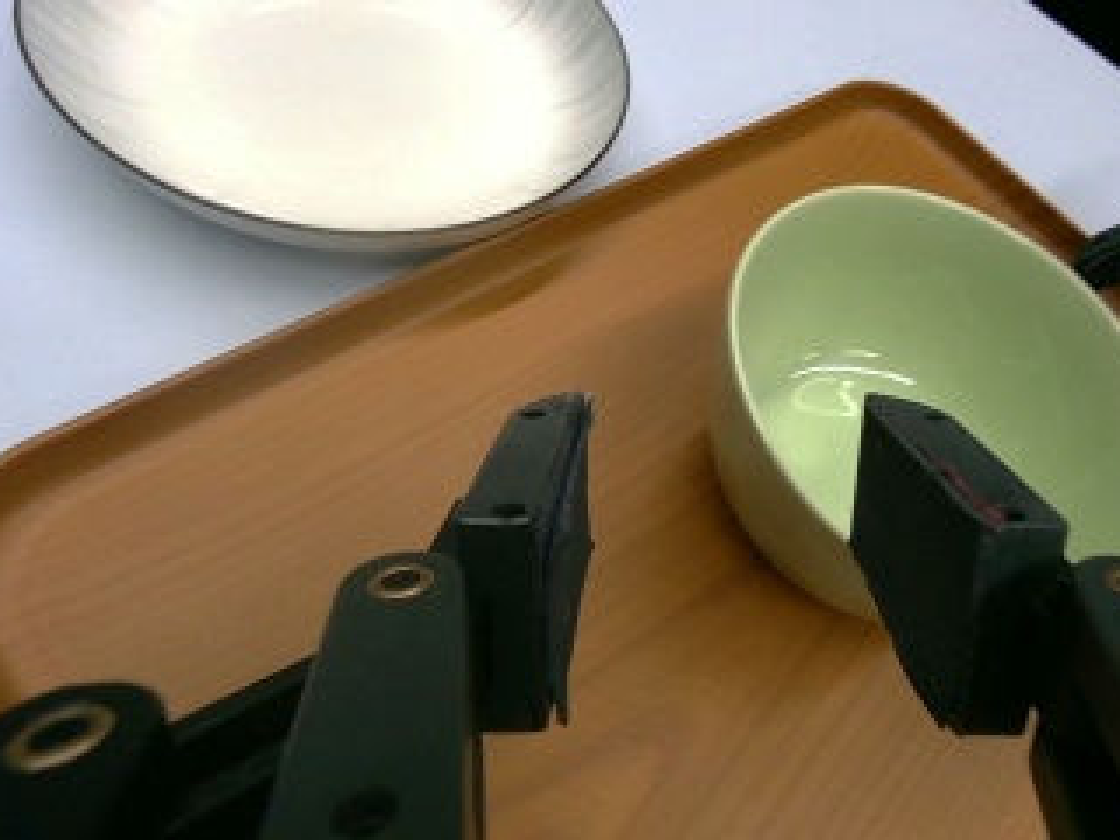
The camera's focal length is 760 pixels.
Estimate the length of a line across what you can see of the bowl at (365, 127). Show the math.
Real size ~ 15.7 cm
Edge pixels: (78, 126), (617, 126)
Apparent size = 617 - 78 = 539 px
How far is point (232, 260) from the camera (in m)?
0.22
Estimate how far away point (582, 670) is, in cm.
19.0
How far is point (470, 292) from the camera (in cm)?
23.6
